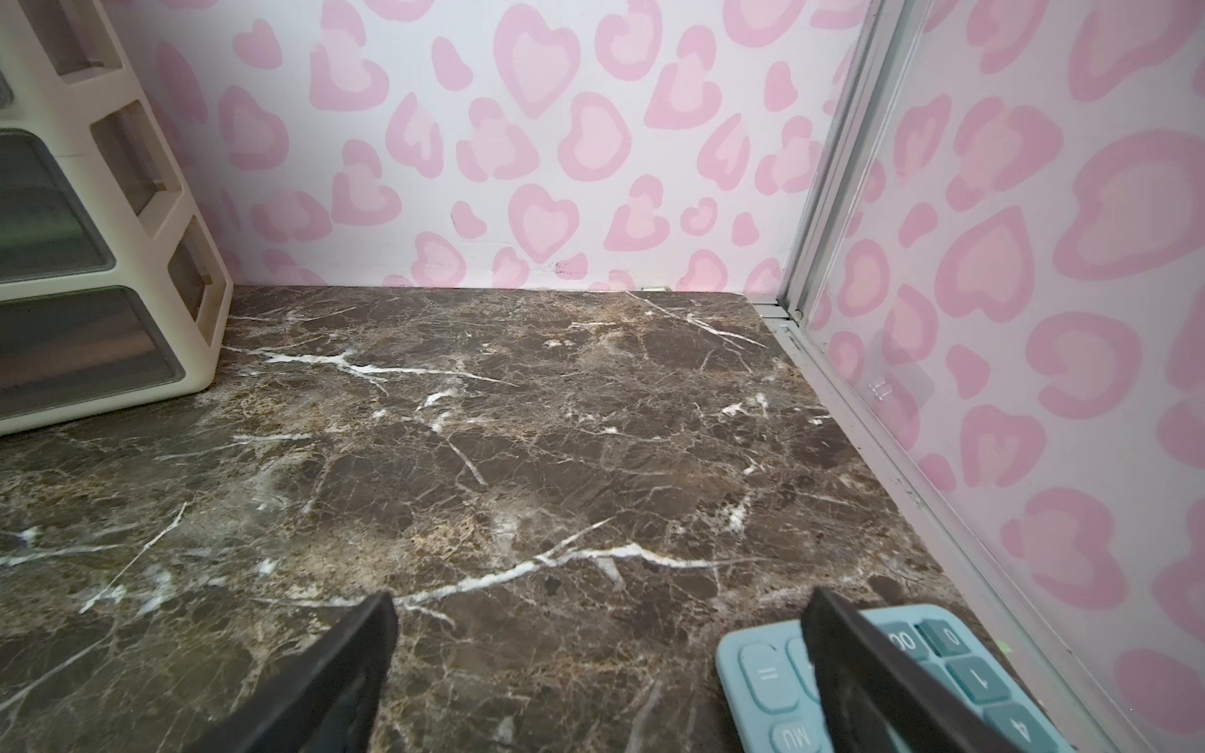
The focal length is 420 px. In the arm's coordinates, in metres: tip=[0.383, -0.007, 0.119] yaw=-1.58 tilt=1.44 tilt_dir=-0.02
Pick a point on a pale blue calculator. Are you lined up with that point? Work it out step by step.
Pale blue calculator: at (769, 671)
Where the gripper would land, going straight down: below the picture
Gap right in the picture ≈ 0.076 m
Gap up in the picture ≈ 0.031 m
Picture right, in the arm's axes = (cos(yaw), sin(yaw)) = (cos(-1.58), sin(-1.58)) = (-0.009, -1.000)
Picture up, in the arm's axes = (-sin(yaw), cos(yaw)) = (1.000, -0.009)
Move = gap right · picture right + gap up · picture up = 0.076 · (-0.009, -1.000) + 0.031 · (1.000, -0.009) = (0.030, -0.076) m
New position = tip + move = (0.383, -0.007) + (0.030, -0.076) = (0.413, -0.083) m
Distance to move = √(0.030² + (-0.076)²) = 0.082 m
Lined up (within 0.02 m)? 0.082 ≥ 0.02, so no
